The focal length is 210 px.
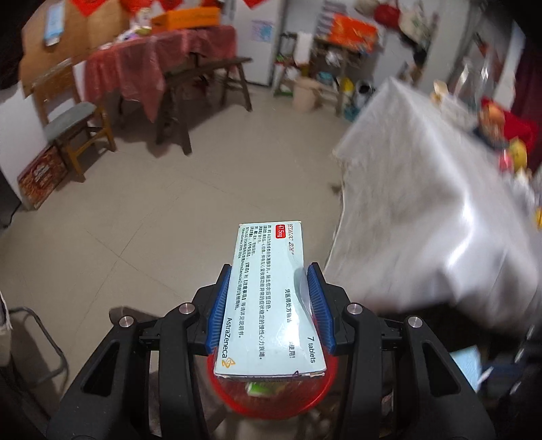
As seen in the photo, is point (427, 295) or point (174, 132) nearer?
point (427, 295)

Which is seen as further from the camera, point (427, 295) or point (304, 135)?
point (304, 135)

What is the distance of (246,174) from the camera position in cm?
113.3

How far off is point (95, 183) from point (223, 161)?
875 mm

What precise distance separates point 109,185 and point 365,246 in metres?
1.329

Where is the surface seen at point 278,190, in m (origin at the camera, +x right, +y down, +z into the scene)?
(0.038, -0.143, 1.090)

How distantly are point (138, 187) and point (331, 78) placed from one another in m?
2.049

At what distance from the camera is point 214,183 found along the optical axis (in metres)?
1.063

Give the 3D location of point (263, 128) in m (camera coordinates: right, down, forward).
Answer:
(-0.063, -0.671, 1.474)

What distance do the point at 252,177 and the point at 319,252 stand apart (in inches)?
21.27

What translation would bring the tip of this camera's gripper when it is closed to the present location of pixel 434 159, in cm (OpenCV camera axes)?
(18.6, -10.0, 4.7)

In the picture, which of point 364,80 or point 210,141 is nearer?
point 210,141

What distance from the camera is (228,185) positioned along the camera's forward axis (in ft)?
3.505

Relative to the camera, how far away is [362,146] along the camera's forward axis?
77.7 cm

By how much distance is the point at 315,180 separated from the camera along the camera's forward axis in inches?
46.36

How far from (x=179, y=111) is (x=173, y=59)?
12.93 inches

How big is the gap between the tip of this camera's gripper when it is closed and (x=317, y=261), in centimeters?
77.4

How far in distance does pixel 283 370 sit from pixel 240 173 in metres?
1.126

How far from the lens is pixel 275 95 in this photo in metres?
1.945

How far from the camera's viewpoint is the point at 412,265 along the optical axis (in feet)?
0.451

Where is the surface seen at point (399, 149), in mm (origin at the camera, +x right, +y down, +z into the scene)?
(231, -123, 311)

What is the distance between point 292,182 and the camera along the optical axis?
1.141m

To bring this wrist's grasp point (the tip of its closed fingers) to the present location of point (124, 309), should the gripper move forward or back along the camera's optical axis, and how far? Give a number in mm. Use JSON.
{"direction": "forward", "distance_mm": 80}

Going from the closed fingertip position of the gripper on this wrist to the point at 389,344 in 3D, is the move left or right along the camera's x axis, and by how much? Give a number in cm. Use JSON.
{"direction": "right", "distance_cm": 4.5}

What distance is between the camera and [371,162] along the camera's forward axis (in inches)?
19.97

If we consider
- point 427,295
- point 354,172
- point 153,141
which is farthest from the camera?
point 153,141

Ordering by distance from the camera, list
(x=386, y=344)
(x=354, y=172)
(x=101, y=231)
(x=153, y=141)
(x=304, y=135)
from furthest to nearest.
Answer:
(x=304, y=135) → (x=153, y=141) → (x=101, y=231) → (x=354, y=172) → (x=386, y=344)
